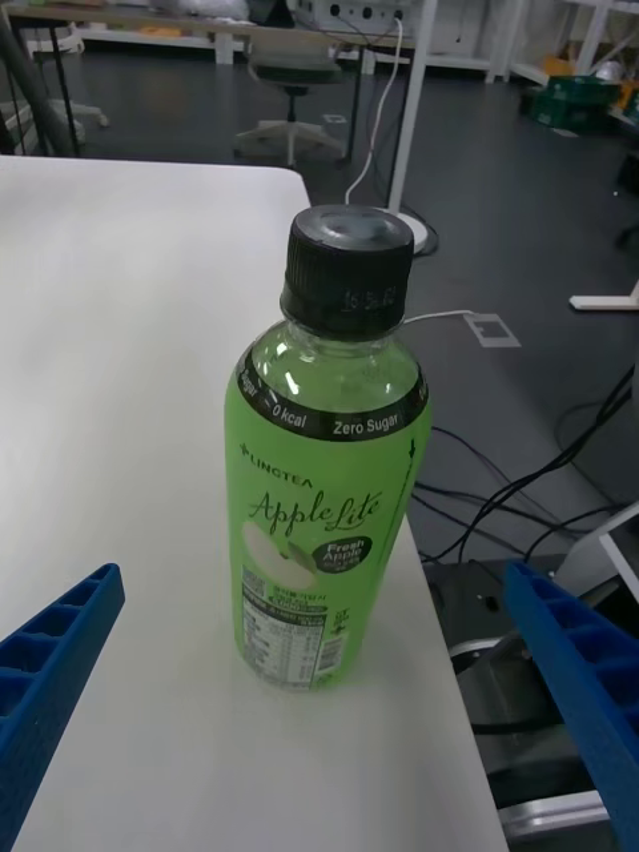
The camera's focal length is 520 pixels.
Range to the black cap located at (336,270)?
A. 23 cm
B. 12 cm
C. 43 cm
B. 12 cm
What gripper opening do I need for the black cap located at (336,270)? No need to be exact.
3 cm
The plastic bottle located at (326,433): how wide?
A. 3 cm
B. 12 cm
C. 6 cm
C. 6 cm
